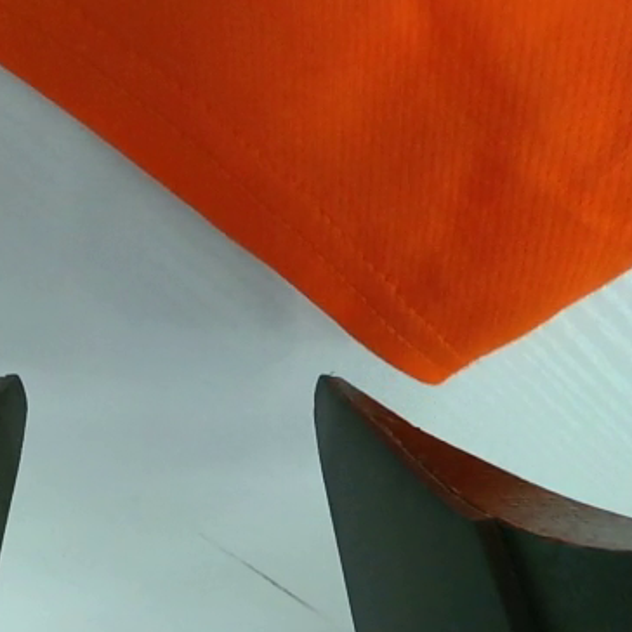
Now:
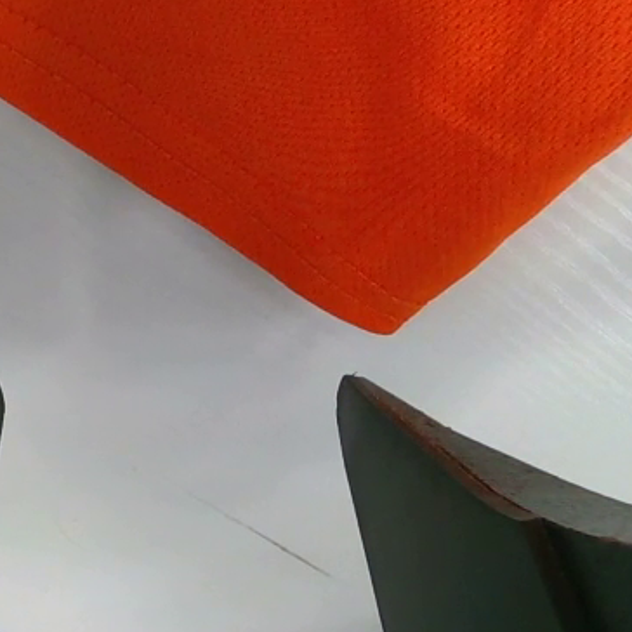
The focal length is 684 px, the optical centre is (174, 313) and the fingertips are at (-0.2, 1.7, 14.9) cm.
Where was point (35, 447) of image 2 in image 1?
[33, 470]
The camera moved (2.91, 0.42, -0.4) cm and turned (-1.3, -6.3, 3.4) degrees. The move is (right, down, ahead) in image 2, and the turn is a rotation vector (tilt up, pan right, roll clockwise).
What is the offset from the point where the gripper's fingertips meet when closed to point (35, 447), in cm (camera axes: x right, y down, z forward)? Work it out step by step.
In image 1: (33, 470)
Lens distortion: small
Without the rotation = (33, 470) rotated by (1.3, 6.3, -3.4) degrees = (119, 457)
Shift in x = 119 − 35 = 84 px
Pixels from centre = 119 − 174 = -55 px
Depth = (focal length × move right − pixels from centre × move ahead) / shift = (684 × 2.91 − (-55) × (-0.4)) / 84 = (1990.44 − 22) / 84 = 1968.44 / 84 = 23.4 cm
Right of the camera = (x − centre x) × depth / focal length = (35 − 174) × 23.4 / 684 = -4.8 cm
Down from the camera = (y − centre y) × depth / focal length = (447 − 313) × 23.4 / 684 = 4.6 cm
From the fingertips = (right, down, depth) − fingertips = (-4.8, 4.6, 23.4) − (-0.2, 1.7, 14.9) = (-4.6, 2.9, 8.5) cm
If I closed now, would that point be between the fingertips? no
